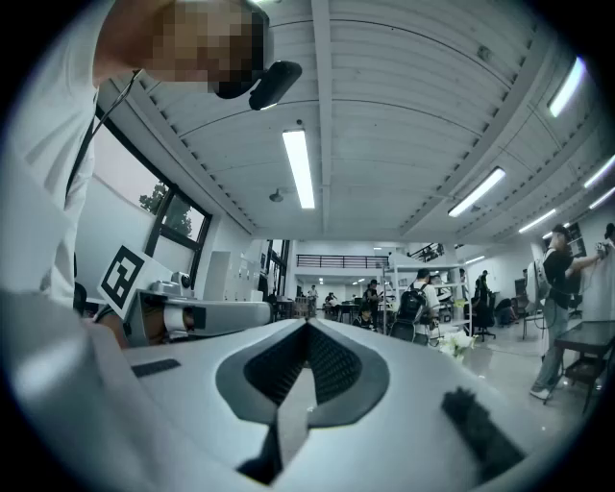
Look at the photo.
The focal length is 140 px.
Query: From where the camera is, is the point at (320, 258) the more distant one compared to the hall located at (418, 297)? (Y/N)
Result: Y.
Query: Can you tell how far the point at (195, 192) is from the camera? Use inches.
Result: 74.3 in from the camera.
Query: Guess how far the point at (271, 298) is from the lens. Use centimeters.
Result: Somewhere near 328.3 cm.
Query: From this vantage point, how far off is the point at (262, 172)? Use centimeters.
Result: Depth: 186.7 cm.
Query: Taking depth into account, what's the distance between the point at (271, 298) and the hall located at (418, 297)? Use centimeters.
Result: Looks like 297.3 cm.
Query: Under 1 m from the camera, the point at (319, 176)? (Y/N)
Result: N.
